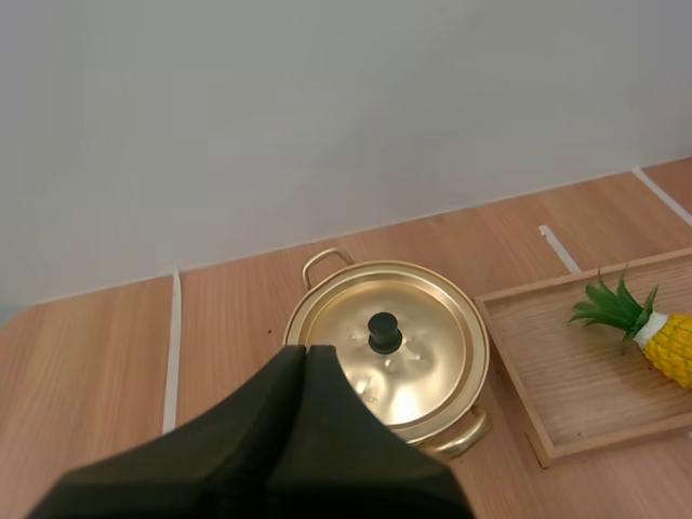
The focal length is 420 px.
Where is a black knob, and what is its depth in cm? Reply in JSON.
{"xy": [384, 332], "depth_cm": 32.5}
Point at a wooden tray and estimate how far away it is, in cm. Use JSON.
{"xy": [562, 378], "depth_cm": 37.9}
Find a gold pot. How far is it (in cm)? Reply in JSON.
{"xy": [386, 362], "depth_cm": 33.6}
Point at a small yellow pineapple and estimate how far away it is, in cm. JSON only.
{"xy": [649, 330], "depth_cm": 35.2}
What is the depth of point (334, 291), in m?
0.390
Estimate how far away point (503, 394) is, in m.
0.384
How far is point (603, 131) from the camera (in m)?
0.499
